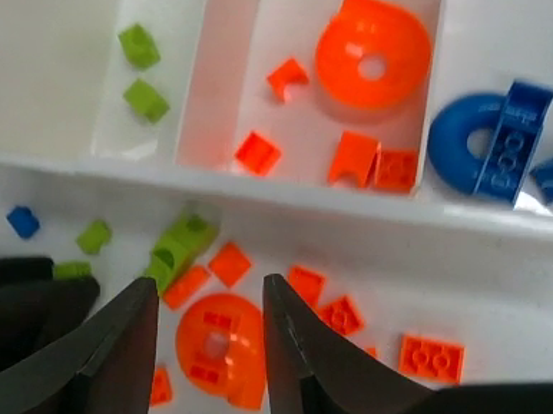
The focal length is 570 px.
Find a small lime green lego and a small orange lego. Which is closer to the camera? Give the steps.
Small lime green lego: at (138, 46), depth: about 28.0 cm
Small orange lego: at (424, 357), depth: about 22.9 cm
Compare the depths: 22.9 < 28.0
Closer to the camera: small orange lego
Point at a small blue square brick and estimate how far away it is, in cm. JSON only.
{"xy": [20, 218], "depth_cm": 29.5}
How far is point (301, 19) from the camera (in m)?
0.270
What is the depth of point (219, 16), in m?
0.229
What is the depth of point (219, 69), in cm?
23.7
